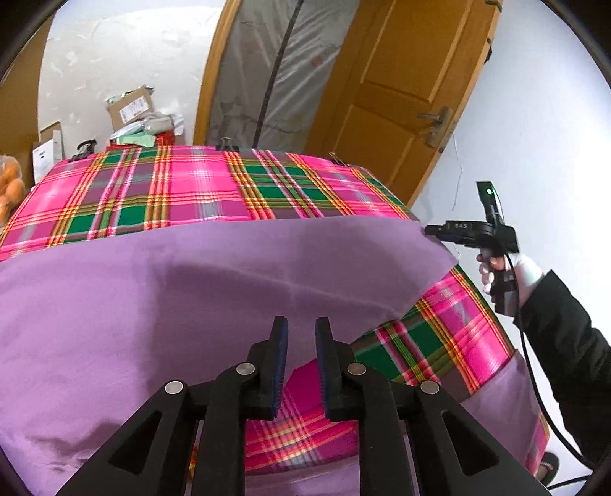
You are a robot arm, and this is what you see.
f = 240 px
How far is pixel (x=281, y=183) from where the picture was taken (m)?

Estimated at 0.366 metres.

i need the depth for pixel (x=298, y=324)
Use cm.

Depth: 18.9 centimetres.

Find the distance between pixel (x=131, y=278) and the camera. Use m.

0.157 metres or so.

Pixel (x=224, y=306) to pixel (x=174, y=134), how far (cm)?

About 100.6 centimetres, straight-line.

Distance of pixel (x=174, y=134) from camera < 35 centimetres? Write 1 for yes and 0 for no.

0

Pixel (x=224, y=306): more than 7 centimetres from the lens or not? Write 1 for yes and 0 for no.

1

